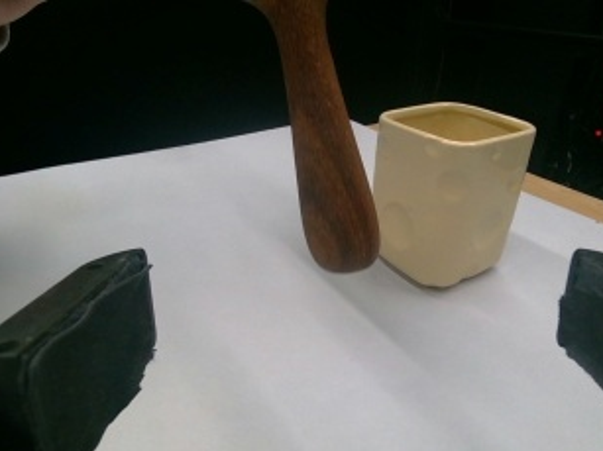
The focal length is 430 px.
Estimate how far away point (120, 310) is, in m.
0.074
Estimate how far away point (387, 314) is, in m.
0.280
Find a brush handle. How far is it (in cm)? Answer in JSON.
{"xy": [327, 167], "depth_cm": 16.4}
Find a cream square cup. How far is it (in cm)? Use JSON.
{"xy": [448, 193], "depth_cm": 25.7}
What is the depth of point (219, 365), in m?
0.241
